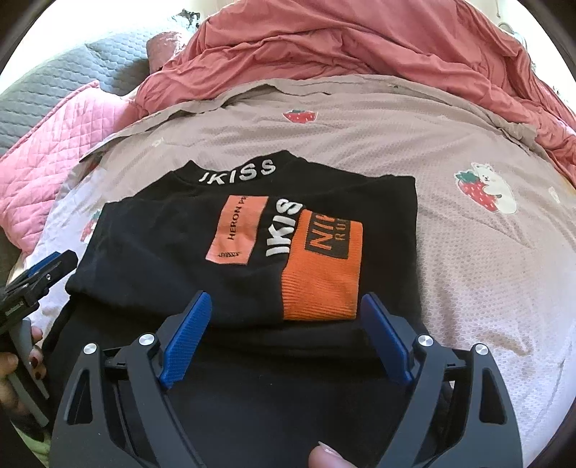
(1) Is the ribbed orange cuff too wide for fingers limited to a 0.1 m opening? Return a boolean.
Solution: false
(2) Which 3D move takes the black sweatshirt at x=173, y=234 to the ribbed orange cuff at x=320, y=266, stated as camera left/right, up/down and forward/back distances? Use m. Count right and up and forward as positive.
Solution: [0.129, -0.022, -0.039]
